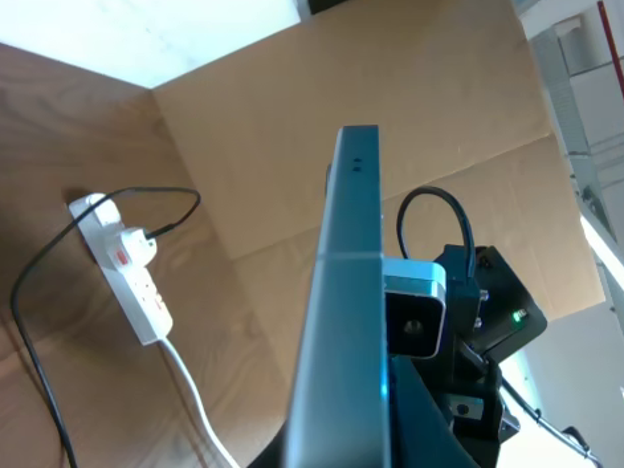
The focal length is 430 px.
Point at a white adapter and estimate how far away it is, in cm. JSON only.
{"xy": [123, 249], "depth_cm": 52.0}
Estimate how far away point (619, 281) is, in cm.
304.4
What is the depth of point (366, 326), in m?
0.070
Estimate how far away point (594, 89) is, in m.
3.016
